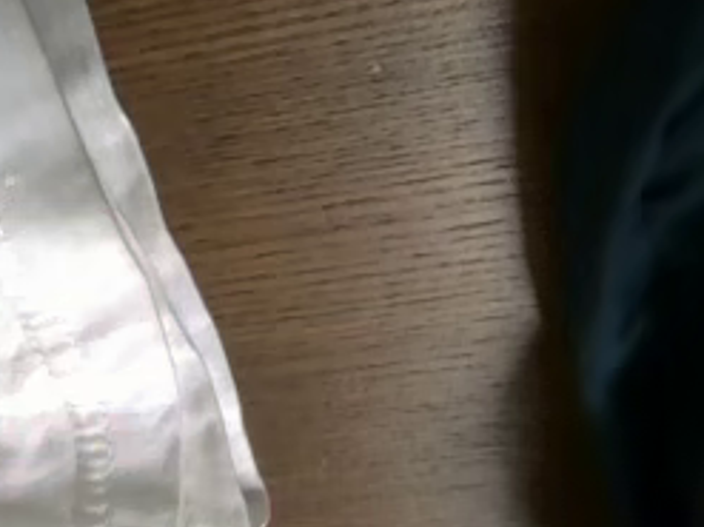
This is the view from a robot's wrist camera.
the spot at pixel column 104, row 394 z-depth (centimeters)	15.5
the spot at pixel column 314, row 491 depth estimate (centimeters)	19.0
nearer item, the spot at pixel column 437, row 141 vs the spot at pixel column 534, row 405	spot at pixel column 437, row 141
the spot at pixel column 332, row 35 distance from lens (centimeters)	12.6
distance from the spot at pixel column 437, row 141 to the spot at pixel column 314, row 491 (centimeters)	8.5
extra depth of the spot at pixel column 525, row 477 over the spot at pixel column 129, row 132 (centimeters)	6.6
